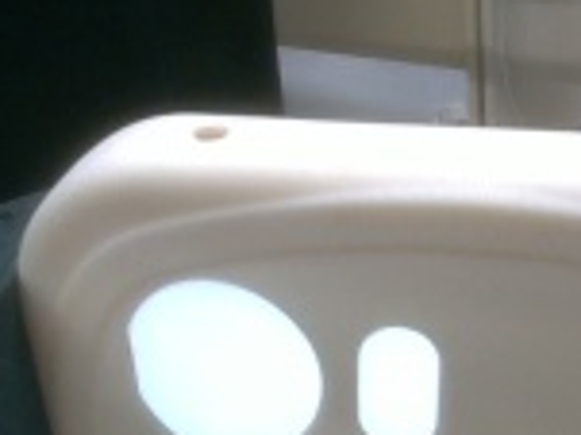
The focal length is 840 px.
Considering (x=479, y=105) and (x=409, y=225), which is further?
(x=479, y=105)

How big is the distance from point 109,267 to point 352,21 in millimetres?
1963

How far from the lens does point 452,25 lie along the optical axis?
5.906 feet

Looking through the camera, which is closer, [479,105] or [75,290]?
[75,290]

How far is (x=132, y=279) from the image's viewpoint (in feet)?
0.251

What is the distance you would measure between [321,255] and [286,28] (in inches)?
82.71

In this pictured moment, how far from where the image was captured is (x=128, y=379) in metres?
0.081

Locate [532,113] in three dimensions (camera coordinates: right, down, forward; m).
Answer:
(0.575, -0.246, 1.929)

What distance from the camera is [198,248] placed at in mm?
74

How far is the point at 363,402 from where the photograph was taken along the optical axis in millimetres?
76

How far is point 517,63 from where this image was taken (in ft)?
5.753

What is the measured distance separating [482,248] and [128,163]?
0.031m

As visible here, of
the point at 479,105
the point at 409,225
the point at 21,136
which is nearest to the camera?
the point at 409,225

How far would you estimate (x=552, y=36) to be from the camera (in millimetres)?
1676

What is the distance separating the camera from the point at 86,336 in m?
0.080

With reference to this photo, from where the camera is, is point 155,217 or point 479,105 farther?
point 479,105

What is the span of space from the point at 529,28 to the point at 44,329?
1743mm

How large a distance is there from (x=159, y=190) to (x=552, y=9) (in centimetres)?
171.4

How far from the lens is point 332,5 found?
78.09 inches

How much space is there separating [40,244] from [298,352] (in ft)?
0.083

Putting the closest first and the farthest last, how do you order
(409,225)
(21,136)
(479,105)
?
1. (409,225)
2. (21,136)
3. (479,105)

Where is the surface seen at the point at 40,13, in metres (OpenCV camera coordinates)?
(-0.412, -0.340, 1.408)

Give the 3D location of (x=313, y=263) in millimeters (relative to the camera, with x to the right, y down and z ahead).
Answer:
(2, 4, 72)
